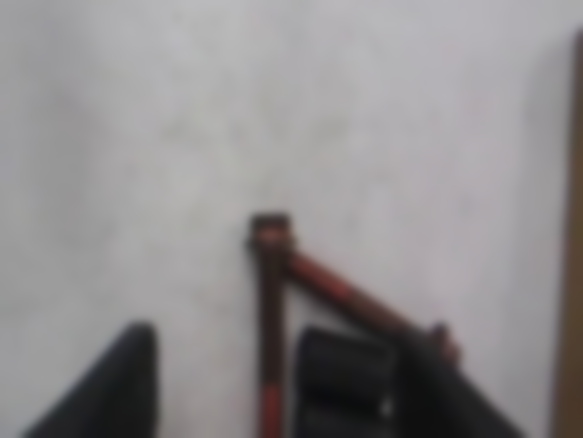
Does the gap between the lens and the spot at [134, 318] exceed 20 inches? No
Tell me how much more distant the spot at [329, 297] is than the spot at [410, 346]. Along the optical axis, the spot at [329, 297] lies beyond the spot at [410, 346] by 2.6 inches.
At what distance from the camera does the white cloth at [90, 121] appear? Relative to the camera, the white cloth at [90, 121] sits at a depth of 6.9 inches.
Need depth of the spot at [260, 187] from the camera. Looking through the camera, the spot at [260, 187] is about 7.3 inches away.
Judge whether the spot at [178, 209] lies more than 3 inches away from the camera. Yes
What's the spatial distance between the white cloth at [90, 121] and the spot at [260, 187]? Measured in 3D, the distance from the white cloth at [90, 121] to the spot at [260, 187] is 2.2 inches.
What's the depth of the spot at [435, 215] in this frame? The spot at [435, 215] sits 7.5 inches from the camera.
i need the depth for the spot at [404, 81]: The depth of the spot at [404, 81] is 7.4 inches.
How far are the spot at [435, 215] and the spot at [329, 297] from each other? The segment joining the spot at [435, 215] and the spot at [329, 297] has a length of 1.8 inches.
